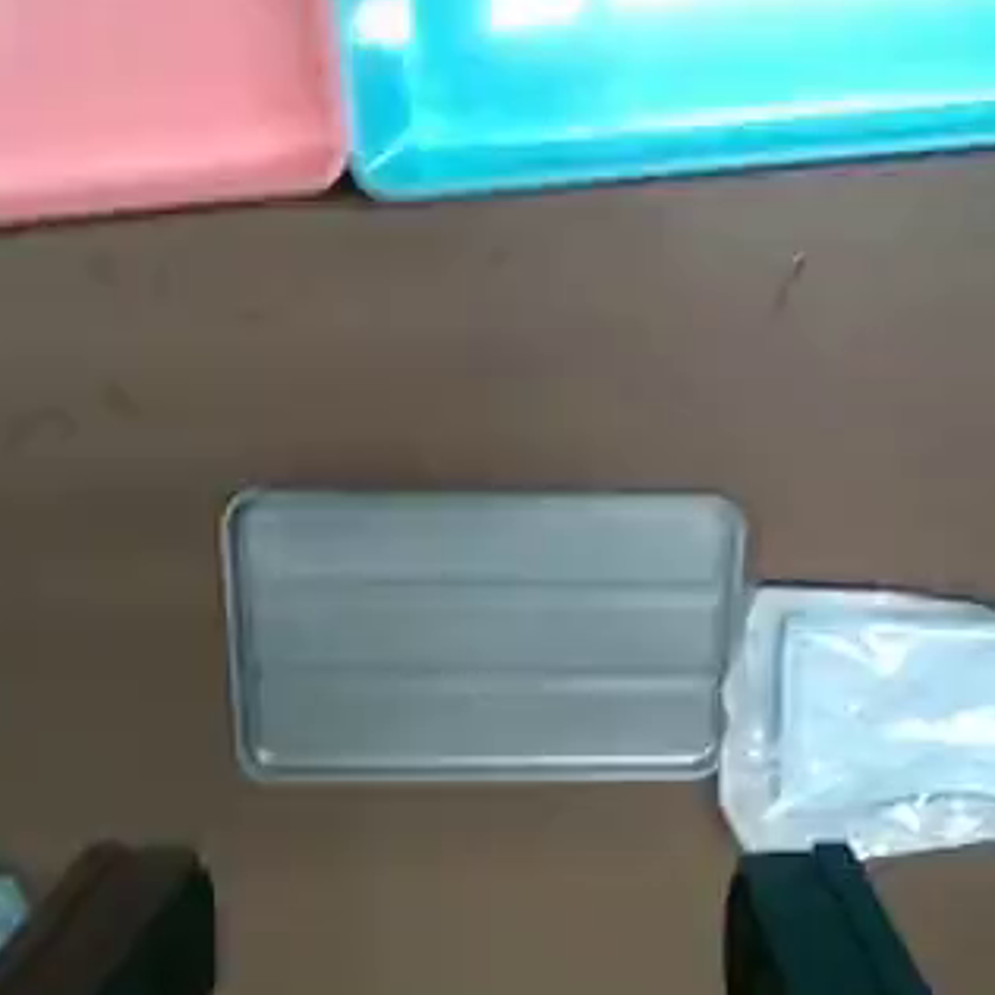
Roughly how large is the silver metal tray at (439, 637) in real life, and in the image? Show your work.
Real size ≈ 23.5 cm
Opposite edges: (231, 636), (732, 636)
Size in pixels = 732 - 231 = 501 px
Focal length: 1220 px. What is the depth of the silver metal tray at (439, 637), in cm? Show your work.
Depth = focal length * real size / size in pixels = 1220 * 23.5 / 501 = 57.2 cm
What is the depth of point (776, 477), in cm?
55.4
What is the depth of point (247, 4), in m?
0.489
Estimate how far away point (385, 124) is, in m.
0.457
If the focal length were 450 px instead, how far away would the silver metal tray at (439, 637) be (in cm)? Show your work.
Depth = focal length * real size / size in pixels = 450 * 23.5 / 501 = 21.1 cm
